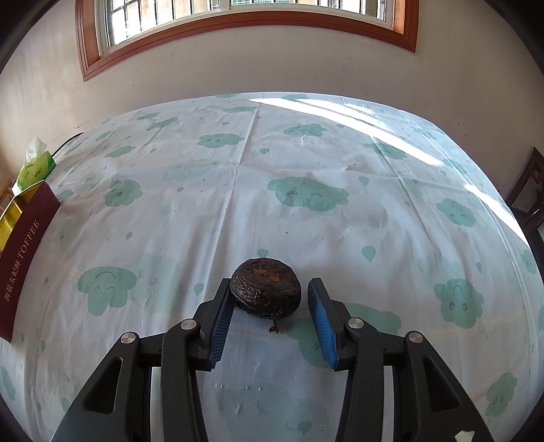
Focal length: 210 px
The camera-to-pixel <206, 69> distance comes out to 24.2 inches.
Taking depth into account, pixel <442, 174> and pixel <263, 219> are 10.7 inches apart.
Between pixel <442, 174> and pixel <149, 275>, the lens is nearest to pixel <149, 275>.
